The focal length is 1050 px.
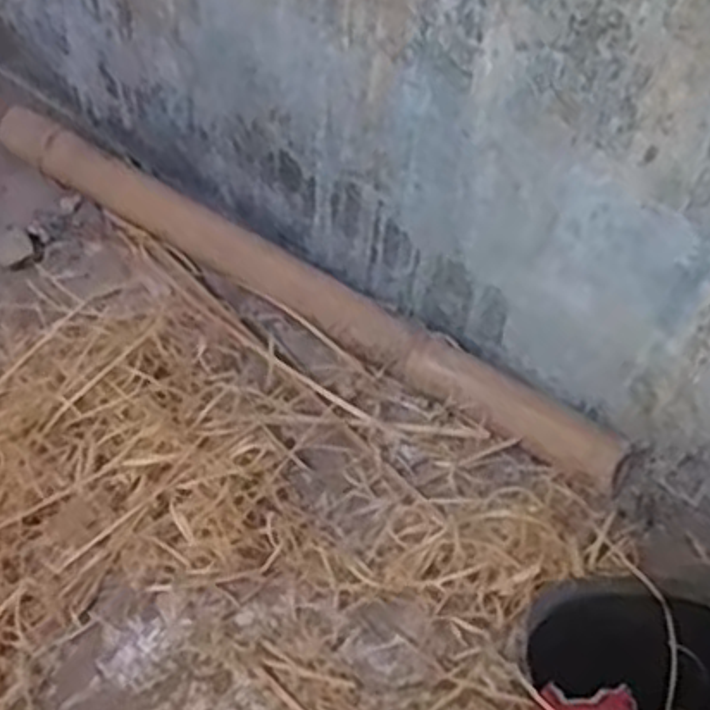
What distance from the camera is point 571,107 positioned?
0.896 metres

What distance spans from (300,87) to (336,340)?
27.9cm

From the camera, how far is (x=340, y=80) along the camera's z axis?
3.497 ft

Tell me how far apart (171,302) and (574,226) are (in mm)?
467

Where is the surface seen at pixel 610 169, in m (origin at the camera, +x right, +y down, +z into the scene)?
(0.219, -0.158, 0.910)

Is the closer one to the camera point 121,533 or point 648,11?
point 648,11

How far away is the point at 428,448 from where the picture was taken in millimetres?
1130

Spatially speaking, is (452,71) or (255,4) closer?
(452,71)

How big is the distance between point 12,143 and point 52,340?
396mm

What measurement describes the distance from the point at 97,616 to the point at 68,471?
152 millimetres

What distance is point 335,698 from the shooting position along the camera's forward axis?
0.955 m

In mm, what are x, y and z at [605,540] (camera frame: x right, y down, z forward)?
(246, 182, 1032)

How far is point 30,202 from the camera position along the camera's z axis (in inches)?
52.93

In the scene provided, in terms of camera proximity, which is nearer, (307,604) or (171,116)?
(307,604)

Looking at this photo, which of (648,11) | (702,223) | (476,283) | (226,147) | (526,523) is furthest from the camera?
(226,147)

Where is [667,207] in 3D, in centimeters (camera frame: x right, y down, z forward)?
(26.3, -12.4, 89.7)

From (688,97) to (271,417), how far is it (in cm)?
52.2

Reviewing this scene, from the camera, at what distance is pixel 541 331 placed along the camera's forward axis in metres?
1.100

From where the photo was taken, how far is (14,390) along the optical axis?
1.064 meters

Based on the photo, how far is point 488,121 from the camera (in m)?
0.964

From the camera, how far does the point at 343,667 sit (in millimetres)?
972

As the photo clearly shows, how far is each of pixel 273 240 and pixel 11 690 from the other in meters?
0.611

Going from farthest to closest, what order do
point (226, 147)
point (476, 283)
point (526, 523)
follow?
point (226, 147) → point (476, 283) → point (526, 523)
